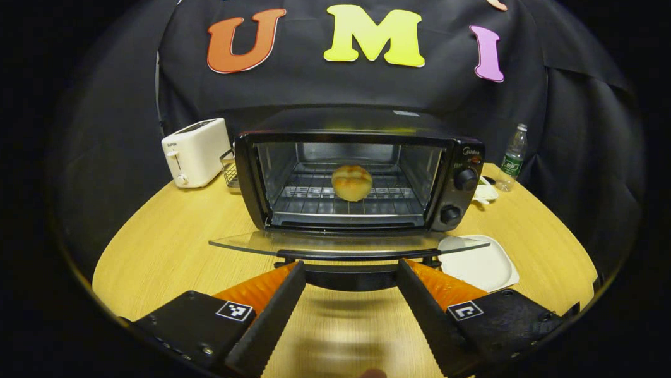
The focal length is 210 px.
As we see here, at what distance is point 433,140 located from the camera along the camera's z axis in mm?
203

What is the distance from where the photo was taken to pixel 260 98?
0.542 meters

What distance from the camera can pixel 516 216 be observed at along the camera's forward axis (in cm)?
30.9

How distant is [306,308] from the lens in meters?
0.202

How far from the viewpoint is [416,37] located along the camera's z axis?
0.433 m

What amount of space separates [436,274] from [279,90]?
629 millimetres

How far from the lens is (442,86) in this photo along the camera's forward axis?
504 mm

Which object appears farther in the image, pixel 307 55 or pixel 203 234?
pixel 307 55

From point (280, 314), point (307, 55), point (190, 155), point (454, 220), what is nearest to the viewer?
point (280, 314)

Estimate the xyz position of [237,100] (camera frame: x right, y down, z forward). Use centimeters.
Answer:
(-32.9, -31.8, 54.1)

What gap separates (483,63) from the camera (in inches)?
16.77

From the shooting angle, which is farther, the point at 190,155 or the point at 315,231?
the point at 190,155

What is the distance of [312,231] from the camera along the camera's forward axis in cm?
29.5

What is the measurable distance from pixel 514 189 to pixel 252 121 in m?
0.828

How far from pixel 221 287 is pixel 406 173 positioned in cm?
38.7

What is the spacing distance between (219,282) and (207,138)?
1.289 feet

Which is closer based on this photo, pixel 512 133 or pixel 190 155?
pixel 190 155

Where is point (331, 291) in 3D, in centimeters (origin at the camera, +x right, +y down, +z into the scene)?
(-0.8, 14.7, 22.5)

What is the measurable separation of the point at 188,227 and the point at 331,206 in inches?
11.52

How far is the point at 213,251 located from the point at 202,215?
11.9 centimetres

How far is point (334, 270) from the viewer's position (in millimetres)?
142

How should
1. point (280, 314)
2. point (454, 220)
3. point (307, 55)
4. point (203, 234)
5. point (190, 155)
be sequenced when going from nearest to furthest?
point (280, 314) < point (454, 220) < point (203, 234) < point (190, 155) < point (307, 55)

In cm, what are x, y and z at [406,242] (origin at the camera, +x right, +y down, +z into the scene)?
(11.0, 9.7, 29.5)
